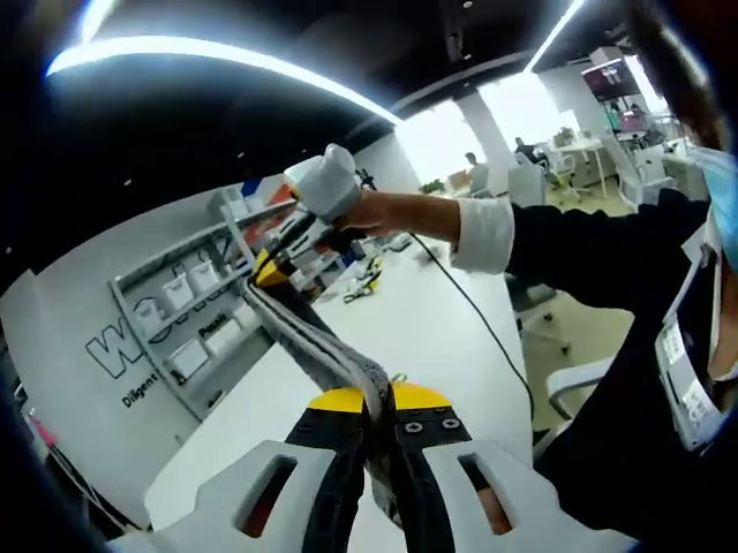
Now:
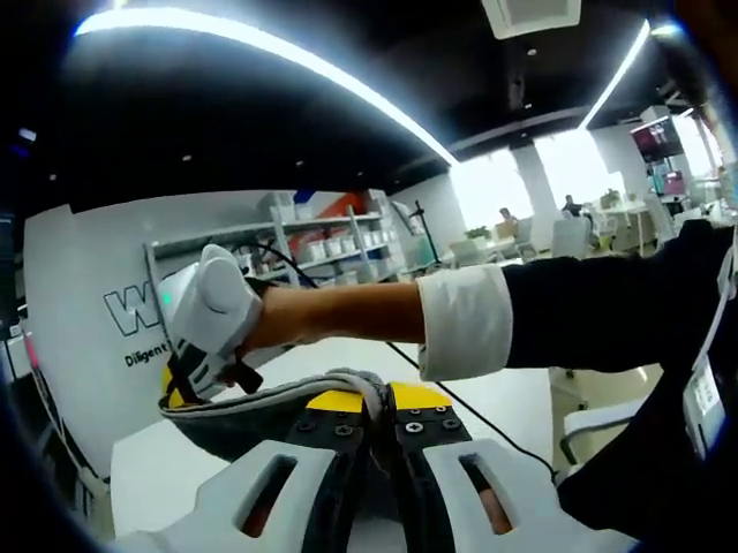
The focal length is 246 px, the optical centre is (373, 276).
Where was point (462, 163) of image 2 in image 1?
[406, 120]
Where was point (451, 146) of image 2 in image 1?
[392, 107]
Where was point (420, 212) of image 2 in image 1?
[369, 180]
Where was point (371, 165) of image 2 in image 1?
[313, 140]
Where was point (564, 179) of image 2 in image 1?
[514, 122]
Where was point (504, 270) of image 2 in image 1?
moved
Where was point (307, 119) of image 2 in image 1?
[240, 110]
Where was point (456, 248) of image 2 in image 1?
hidden
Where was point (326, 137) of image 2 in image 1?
[263, 123]
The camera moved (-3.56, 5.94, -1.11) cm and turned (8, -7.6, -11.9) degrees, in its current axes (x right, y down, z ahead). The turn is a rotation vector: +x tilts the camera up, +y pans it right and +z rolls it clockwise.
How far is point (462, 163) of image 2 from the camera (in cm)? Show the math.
In image 1: (406, 120)
Lens distortion: too large to triangulate
Estimated depth ≈ 492.8 cm
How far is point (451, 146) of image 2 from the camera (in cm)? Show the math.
In image 1: (392, 107)
Lens distortion: too large to triangulate
Estimated depth ≈ 434.6 cm
